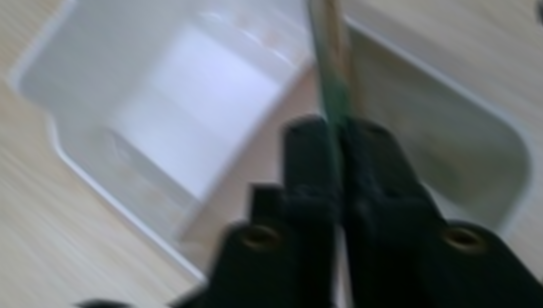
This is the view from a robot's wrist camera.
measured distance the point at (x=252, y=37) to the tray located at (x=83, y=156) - 13 cm
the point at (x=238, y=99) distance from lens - 32 cm
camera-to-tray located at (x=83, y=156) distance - 30 cm
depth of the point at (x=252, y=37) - 32 cm
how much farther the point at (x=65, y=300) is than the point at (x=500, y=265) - 26 cm
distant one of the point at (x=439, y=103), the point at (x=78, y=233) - the point at (x=78, y=233)
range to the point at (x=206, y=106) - 33 cm
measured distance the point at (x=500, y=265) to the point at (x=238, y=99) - 27 cm
